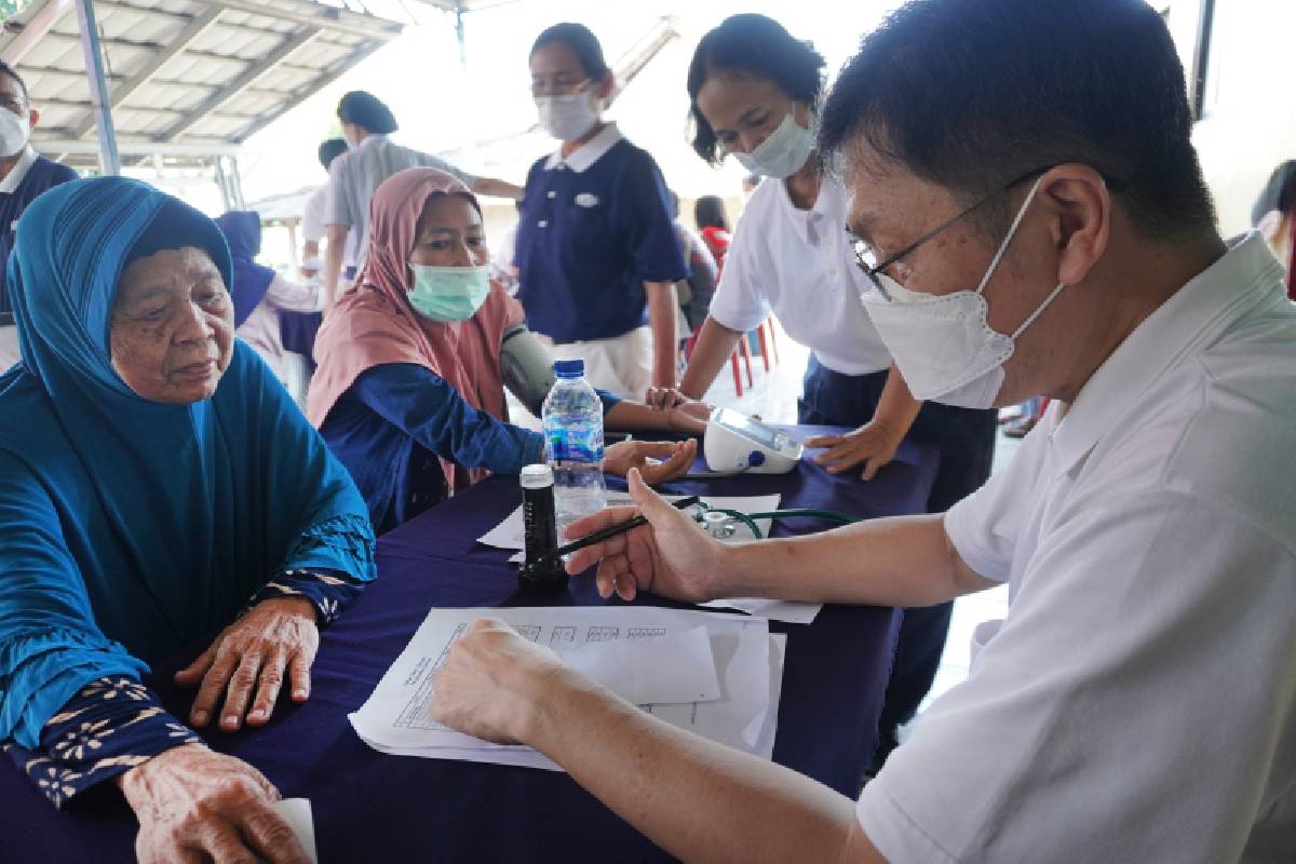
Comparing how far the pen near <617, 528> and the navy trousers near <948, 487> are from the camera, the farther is the navy trousers.
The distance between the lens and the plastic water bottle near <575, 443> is 99.6 centimetres.
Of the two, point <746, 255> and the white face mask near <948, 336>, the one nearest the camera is the white face mask near <948, 336>.
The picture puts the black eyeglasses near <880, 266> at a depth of 55.7 centimetres.
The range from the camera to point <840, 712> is 56.8 centimetres.
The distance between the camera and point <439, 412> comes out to 108.3 centimetres.
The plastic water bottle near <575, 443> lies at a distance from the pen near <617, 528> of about 26.7 centimetres.
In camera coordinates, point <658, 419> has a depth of 123.4 centimetres.
